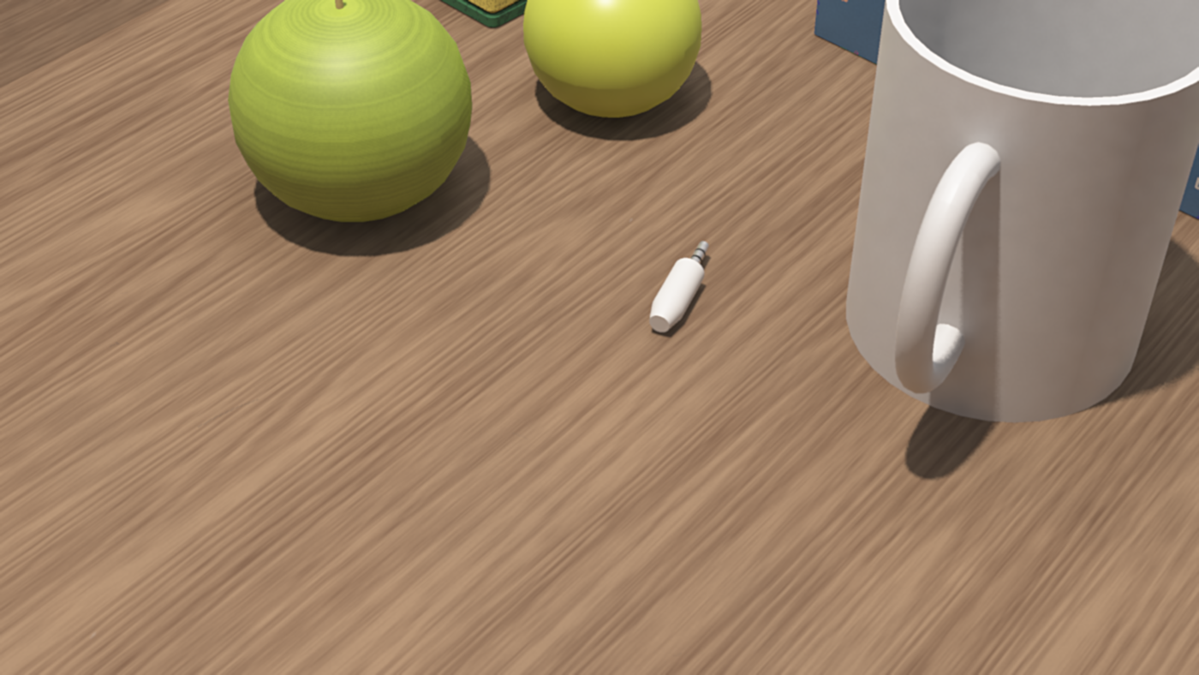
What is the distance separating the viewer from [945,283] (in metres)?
0.41

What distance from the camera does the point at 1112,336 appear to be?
18.27 inches

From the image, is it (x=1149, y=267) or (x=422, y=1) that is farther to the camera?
(x=422, y=1)

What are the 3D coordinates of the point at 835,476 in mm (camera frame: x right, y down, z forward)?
(66, 39, 462)

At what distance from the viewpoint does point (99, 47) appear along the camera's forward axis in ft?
2.04

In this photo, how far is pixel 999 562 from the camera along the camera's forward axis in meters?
0.44

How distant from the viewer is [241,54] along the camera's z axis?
20.28 inches

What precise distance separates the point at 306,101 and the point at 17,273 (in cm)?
11.3

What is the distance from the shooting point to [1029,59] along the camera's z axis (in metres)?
0.49

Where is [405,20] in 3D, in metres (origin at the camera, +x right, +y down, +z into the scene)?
(-0.060, -0.098, 0.512)

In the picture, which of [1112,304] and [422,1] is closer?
[1112,304]

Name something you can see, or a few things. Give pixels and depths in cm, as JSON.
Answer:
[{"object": "mug", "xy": [1037, 205], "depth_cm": 42.5}]

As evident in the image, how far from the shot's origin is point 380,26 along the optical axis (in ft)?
1.66

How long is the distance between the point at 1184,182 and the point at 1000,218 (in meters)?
0.06

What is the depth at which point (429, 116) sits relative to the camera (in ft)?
1.67

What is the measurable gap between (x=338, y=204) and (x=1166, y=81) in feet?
0.81

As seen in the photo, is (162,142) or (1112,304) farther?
(162,142)

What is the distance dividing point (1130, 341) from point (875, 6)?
18.0cm
